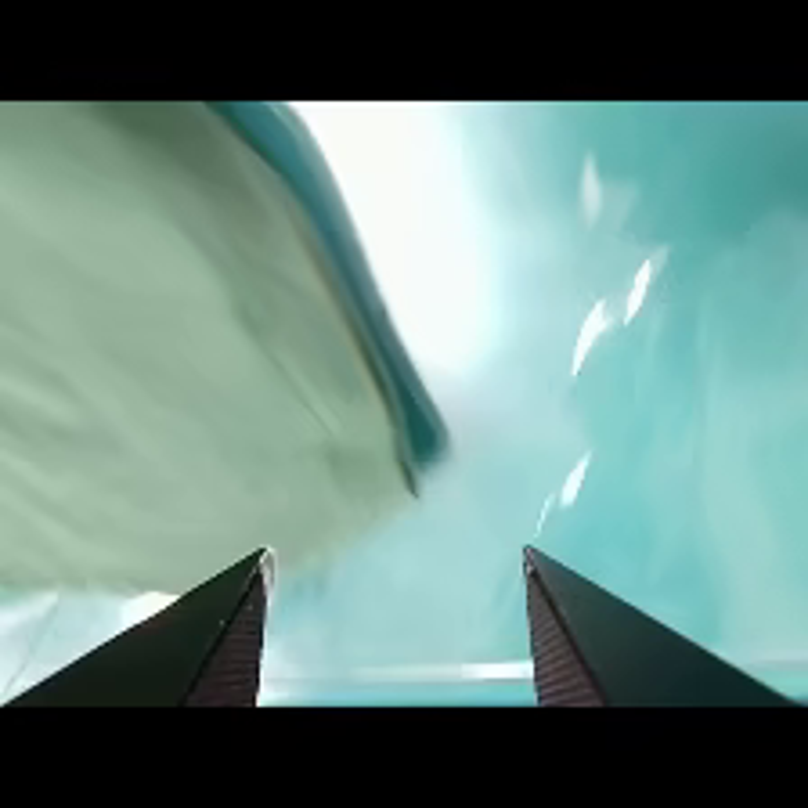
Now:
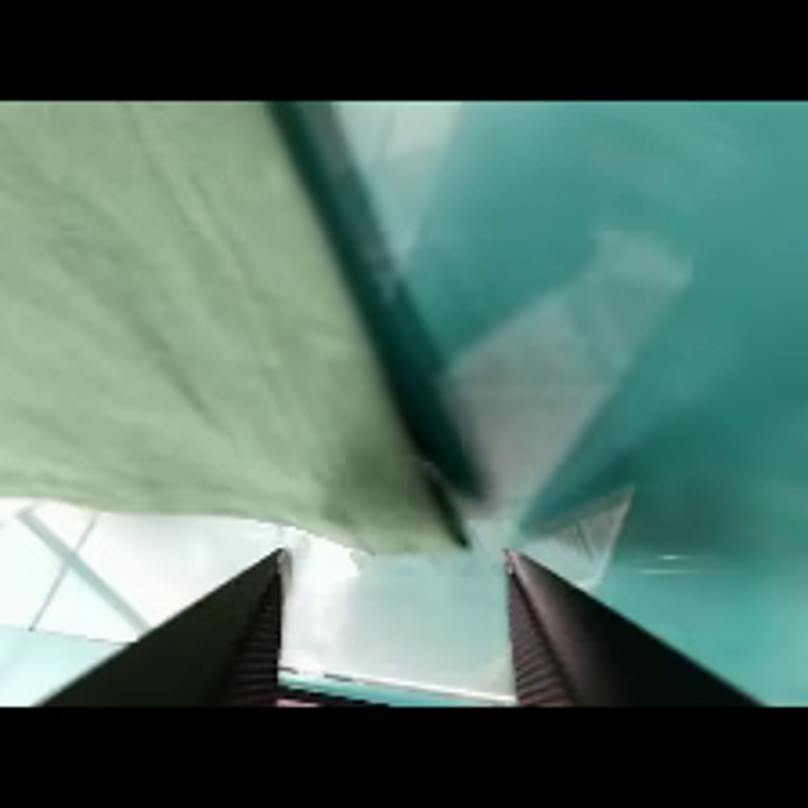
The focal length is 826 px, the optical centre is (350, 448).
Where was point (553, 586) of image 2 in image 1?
on the gripper
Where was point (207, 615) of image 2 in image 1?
on the gripper
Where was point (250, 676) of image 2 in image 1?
on the gripper
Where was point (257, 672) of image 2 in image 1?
on the gripper
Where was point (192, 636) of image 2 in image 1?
on the gripper
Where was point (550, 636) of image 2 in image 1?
on the gripper
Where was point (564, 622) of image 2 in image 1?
on the gripper
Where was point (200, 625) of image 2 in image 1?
on the gripper
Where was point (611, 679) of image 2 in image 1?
on the gripper
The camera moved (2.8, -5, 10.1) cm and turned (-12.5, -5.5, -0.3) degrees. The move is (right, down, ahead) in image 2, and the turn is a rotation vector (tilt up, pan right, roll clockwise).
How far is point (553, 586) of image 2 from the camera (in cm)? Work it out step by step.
Same point in image 1: it moves with the camera, so can't triangulate
Depth ≈ 15.0 cm
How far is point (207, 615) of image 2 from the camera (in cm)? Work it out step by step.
Same point in image 1: it moves with the camera, so can't triangulate
Depth ≈ 13.1 cm
